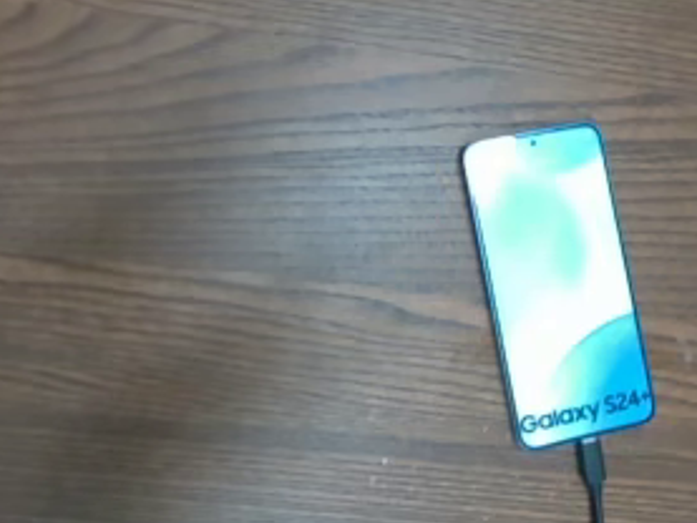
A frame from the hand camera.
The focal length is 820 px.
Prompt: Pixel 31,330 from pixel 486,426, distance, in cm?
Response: 22.7 cm

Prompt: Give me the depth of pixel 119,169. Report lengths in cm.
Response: 39.2 cm

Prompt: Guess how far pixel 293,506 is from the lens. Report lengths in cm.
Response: 40.8 cm

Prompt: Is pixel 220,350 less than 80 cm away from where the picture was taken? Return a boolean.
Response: true

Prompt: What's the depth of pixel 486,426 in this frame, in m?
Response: 0.421 m

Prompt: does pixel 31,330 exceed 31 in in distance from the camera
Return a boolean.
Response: false

